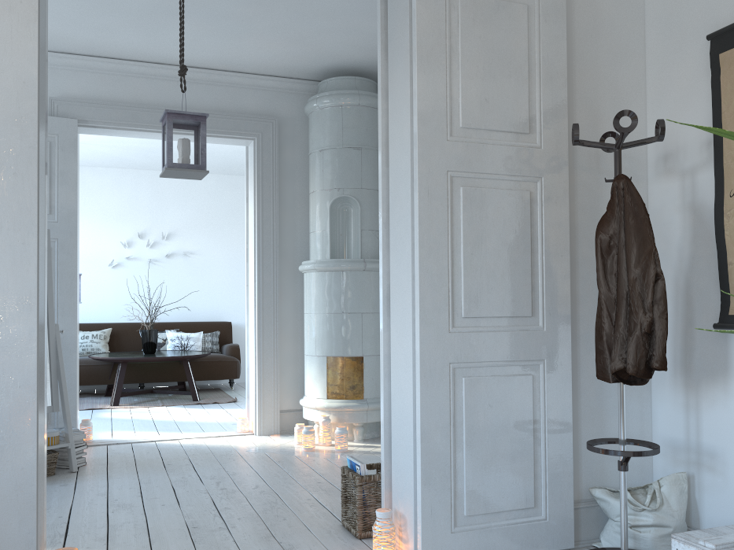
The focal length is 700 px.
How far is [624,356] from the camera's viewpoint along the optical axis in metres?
2.43

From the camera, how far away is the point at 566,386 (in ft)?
9.05

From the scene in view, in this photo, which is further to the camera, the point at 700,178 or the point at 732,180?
the point at 700,178

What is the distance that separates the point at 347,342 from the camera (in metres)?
5.09

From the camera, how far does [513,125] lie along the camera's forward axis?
273 cm

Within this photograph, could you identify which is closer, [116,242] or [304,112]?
[304,112]

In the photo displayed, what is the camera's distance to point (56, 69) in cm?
506

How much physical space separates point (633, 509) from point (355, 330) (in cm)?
270

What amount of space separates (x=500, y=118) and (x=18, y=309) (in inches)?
71.9

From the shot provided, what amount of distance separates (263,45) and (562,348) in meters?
3.21

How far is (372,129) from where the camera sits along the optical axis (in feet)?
17.4

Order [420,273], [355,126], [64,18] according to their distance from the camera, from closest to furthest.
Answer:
[420,273]
[64,18]
[355,126]

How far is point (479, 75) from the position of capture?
2.69m

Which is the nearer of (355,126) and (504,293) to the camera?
(504,293)

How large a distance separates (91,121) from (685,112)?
3.99 metres

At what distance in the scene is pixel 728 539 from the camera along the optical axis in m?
2.24

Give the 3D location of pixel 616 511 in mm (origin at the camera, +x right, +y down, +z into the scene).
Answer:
(988, 935, 2742)

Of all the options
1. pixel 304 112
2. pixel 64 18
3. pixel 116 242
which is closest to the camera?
pixel 64 18

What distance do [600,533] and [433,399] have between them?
38.1 inches

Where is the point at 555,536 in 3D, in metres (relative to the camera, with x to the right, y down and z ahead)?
(0.74, 1.02, 2.71)

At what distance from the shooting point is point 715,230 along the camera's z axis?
105 inches

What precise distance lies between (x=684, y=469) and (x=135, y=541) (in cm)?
230

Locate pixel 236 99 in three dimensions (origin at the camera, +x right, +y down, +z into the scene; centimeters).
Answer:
(-103, -138, 551)
